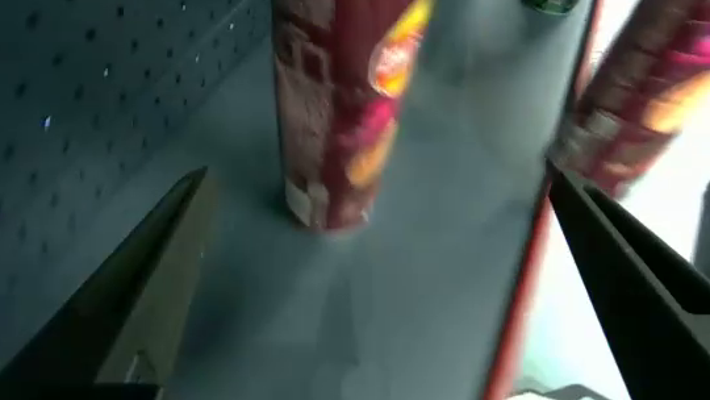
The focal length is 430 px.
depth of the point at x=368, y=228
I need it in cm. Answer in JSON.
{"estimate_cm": 31}

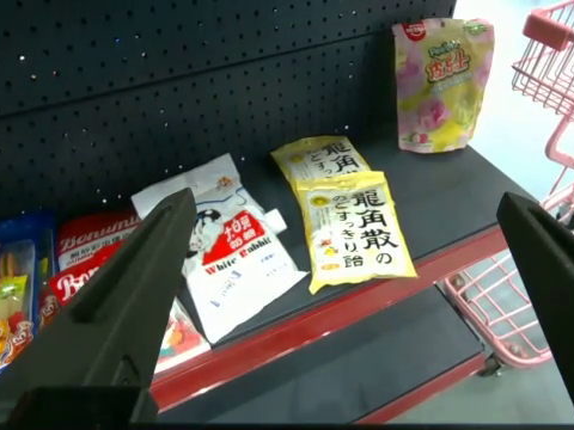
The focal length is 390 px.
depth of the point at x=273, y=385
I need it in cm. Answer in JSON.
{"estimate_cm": 77}

